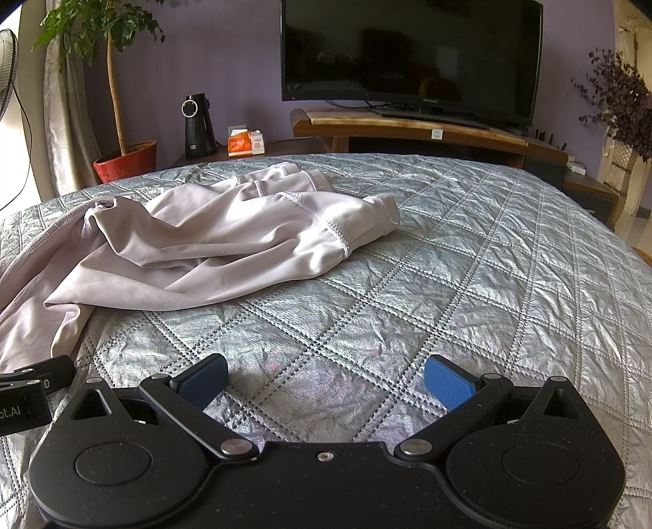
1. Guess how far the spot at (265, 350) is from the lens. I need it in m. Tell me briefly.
Seen from the camera, the spot at (265, 350) lies at a depth of 0.144 m.
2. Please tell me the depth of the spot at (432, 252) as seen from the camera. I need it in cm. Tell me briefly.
The spot at (432, 252) appears at a camera distance of 22.5 cm.
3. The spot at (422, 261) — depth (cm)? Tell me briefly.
Looking through the camera, the spot at (422, 261) is about 21.3 cm away.
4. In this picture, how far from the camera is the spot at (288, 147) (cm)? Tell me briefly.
Along the camera's viewing axis, the spot at (288, 147) is 84.4 cm out.
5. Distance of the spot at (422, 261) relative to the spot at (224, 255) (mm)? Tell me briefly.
The Euclidean distance from the spot at (224, 255) to the spot at (422, 261) measures 167 mm.
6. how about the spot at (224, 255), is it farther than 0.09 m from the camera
Yes
